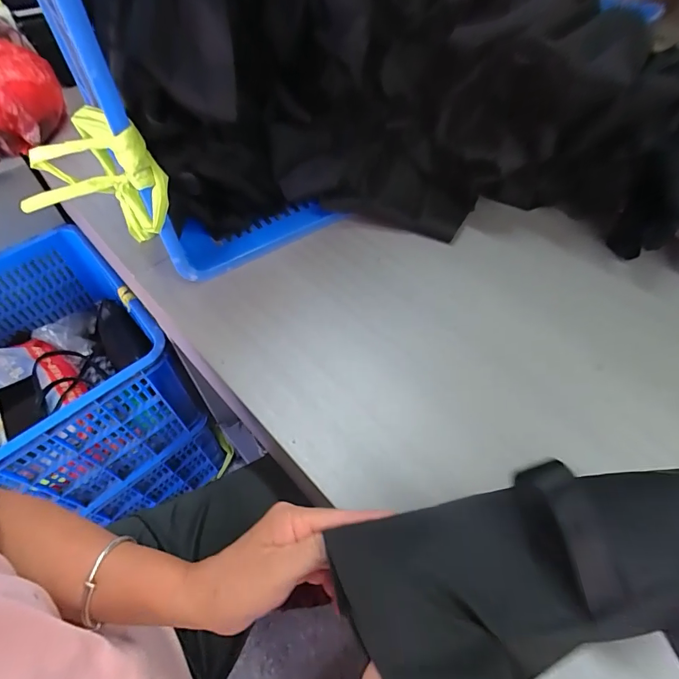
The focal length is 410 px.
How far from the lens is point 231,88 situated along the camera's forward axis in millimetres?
384

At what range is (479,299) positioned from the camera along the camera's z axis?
1.702 feet

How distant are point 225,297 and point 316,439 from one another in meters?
0.226

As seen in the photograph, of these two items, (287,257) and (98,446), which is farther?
(98,446)

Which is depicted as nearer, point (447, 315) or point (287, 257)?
point (447, 315)

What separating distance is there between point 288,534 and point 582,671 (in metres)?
0.257

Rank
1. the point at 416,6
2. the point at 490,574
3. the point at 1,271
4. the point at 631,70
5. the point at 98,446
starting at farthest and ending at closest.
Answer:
the point at 1,271, the point at 98,446, the point at 416,6, the point at 631,70, the point at 490,574

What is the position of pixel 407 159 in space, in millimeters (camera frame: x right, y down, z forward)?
(95, -256, 586)

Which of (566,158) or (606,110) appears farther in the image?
(566,158)

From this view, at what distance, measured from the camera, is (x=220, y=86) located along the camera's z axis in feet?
1.248

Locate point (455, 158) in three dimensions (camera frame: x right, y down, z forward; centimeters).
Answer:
(15.5, -24.4, 56.0)

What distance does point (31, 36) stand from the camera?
2.424 ft

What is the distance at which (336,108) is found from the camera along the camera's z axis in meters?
0.546

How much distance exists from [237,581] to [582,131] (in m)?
0.591

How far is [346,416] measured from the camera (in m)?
0.445

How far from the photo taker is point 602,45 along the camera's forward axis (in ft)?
1.404

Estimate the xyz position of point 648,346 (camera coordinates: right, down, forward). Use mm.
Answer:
(362, 8, 508)

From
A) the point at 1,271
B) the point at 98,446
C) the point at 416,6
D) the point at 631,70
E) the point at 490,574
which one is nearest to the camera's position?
the point at 490,574

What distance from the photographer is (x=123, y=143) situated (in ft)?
1.179

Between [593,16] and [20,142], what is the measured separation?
846 mm

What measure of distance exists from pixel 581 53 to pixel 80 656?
0.664m

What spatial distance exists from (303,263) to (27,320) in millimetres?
679

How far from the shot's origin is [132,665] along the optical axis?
0.928ft
